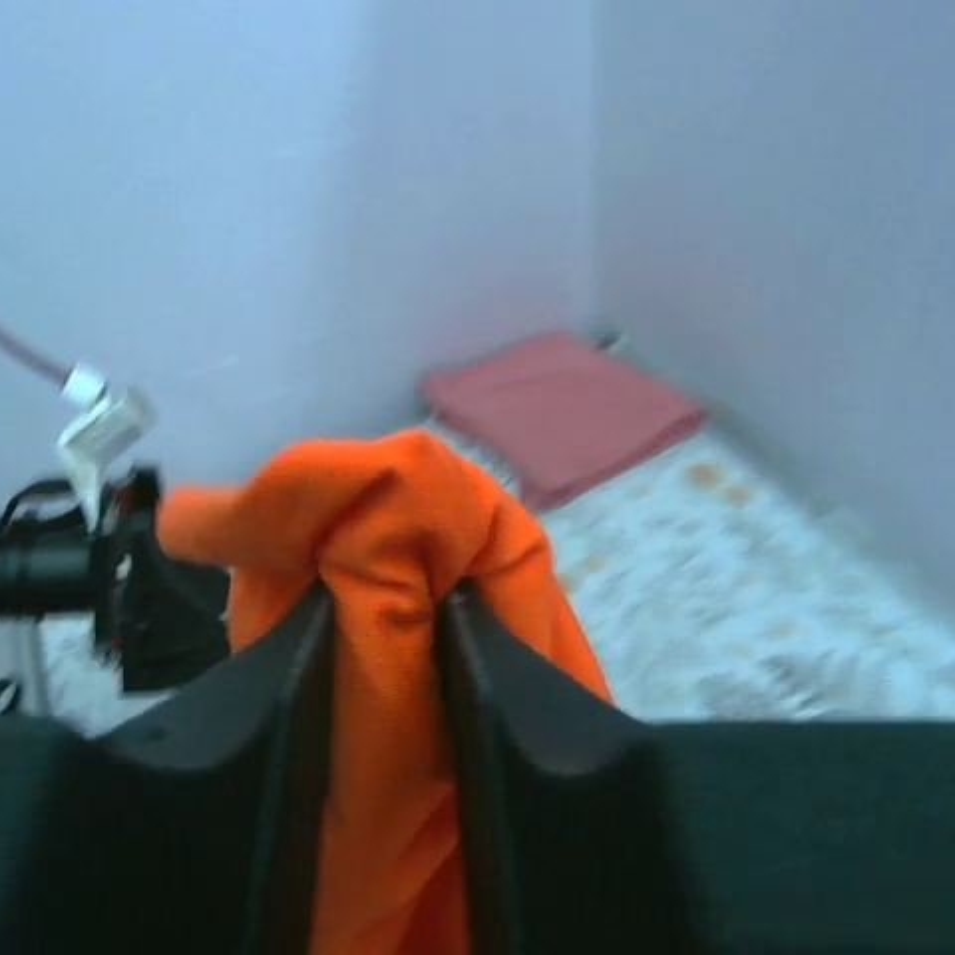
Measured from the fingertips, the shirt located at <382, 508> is 4 cm away.
